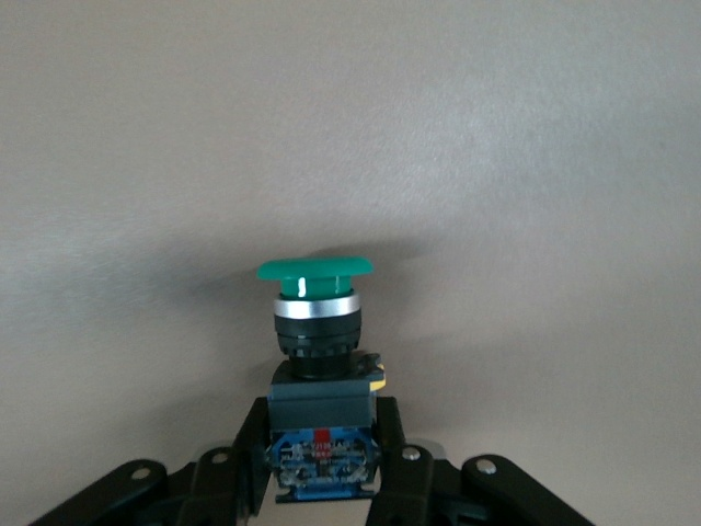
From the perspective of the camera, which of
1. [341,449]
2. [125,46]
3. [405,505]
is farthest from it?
[125,46]

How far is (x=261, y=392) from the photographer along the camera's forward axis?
16.0 centimetres

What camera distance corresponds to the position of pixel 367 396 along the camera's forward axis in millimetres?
130

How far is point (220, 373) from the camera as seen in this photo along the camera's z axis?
0.523ft

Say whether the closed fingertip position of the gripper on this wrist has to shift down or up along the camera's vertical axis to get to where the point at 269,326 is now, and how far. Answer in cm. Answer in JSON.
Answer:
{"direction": "up", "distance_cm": 3.7}

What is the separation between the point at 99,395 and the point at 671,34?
24.5 cm

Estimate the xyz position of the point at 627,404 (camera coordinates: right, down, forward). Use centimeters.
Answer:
(10.2, 5.2, 15.6)

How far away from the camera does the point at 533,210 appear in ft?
0.495

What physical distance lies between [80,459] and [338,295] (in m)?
0.126

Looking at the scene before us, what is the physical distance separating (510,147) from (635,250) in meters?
0.058

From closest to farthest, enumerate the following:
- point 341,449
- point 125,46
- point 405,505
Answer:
point 405,505
point 341,449
point 125,46

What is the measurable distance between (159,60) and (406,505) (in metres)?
0.160

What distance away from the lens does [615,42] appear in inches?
5.71

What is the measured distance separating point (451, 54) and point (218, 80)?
83mm

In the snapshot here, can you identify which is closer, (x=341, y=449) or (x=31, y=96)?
(x=341, y=449)

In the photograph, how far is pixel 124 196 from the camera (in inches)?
6.10

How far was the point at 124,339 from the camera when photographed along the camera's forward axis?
0.524 ft

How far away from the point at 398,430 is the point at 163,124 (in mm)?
133

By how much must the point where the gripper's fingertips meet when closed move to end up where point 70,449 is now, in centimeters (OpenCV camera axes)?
(-10.0, 1.3, 0.0)

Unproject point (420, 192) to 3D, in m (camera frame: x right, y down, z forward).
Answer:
(0.024, -0.026, 0.152)

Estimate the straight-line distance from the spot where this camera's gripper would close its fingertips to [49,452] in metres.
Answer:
0.109

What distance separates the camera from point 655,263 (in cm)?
15.1

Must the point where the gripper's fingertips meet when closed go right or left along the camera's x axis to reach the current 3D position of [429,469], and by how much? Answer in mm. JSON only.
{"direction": "right", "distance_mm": 31}

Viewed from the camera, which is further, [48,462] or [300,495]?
[48,462]

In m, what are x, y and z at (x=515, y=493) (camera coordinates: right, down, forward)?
(0.038, 0.053, 0.097)

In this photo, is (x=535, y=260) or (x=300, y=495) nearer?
(x=300, y=495)

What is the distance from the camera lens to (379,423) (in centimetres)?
13.9
